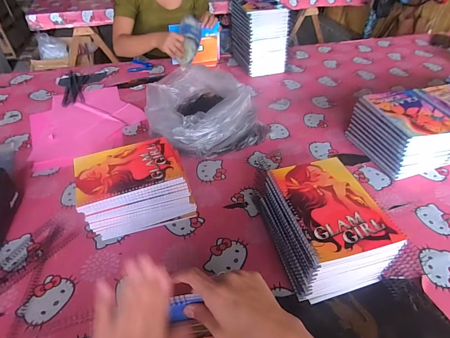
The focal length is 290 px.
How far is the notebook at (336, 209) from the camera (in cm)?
48.9
